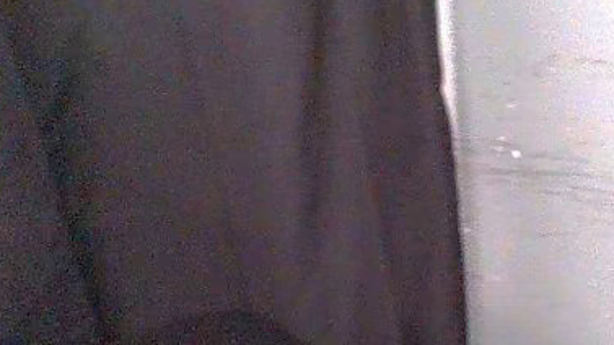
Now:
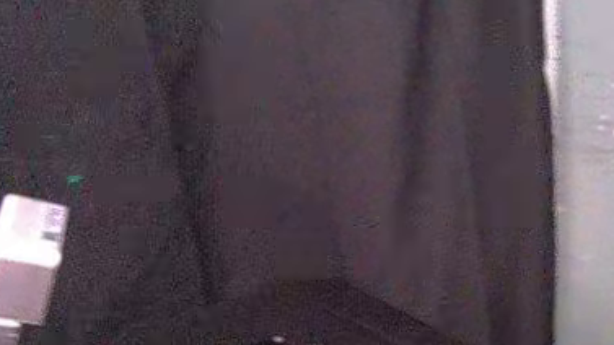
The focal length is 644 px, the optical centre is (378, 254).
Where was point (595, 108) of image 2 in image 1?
[493, 129]
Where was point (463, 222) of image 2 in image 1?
[369, 247]
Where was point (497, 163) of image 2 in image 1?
[400, 187]
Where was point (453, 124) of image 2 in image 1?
[354, 149]
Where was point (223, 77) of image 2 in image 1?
[107, 106]
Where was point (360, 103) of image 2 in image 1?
[256, 129]
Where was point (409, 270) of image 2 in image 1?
[317, 299]
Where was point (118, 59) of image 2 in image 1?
out of view
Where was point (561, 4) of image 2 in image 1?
[455, 26]
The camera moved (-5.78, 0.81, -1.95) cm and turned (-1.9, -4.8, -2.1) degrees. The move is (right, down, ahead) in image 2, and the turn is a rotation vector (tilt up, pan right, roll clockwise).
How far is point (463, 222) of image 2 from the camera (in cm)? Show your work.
In image 1: (369, 247)
Lens distortion: small
With the camera's turn undone = (369, 247) rotated by (1.9, 4.8, 2.1) degrees = (424, 226)
Shift in x = 424 − 463 = -39 px
Pixels from centre = 424 − 378 = 46 px
Depth = (focal length × move right − pixels from centre × move ahead) ÷ shift = (644 × (-5.78) − 46 × (-1.95)) ÷ (-39) = (-3722.32 − (-89.7)) ÷ (-39) = -3632.62 ÷ (-39) = 93.1 cm
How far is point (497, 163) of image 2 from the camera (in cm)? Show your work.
In image 1: (400, 187)
Lens distortion: small
With the camera's turn undone = (400, 187) rotated by (1.9, 4.8, 2.1) degrees = (457, 167)
Shift in x = 457 − 497 = -40 px
Pixels from centre = 457 − 378 = 79 px
Depth = (focal length × move right − pixels from centre × move ahead) ÷ shift = (644 × (-5.78) − 79 × (-1.95)) ÷ (-40) = (-3722.32 − (-154.05)) ÷ (-40) = -3568.27 ÷ (-40) = 89.2 cm
